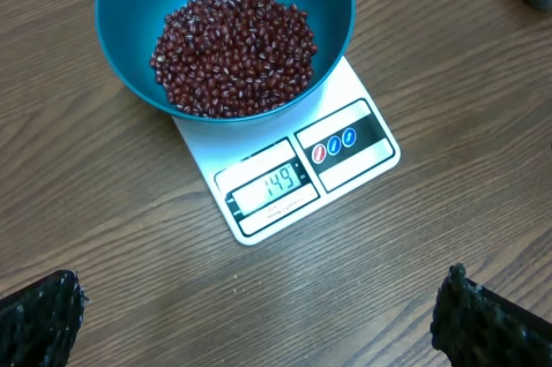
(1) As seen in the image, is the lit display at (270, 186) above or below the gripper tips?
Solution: In the image, the lit display at (270, 186) is above the gripper tips.
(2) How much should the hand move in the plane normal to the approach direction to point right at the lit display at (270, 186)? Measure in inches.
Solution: Move 0.2 inches right and 3.1 inches down.
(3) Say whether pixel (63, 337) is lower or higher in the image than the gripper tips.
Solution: Pixel (63, 337) is lower in the image.
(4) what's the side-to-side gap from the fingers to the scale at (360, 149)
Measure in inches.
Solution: 3.1 inches right.
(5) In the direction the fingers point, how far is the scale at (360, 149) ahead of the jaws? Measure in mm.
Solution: Close to 209 millimetres.
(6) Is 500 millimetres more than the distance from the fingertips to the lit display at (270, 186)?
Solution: yes
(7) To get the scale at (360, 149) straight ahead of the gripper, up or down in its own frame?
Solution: Move the gripper down.
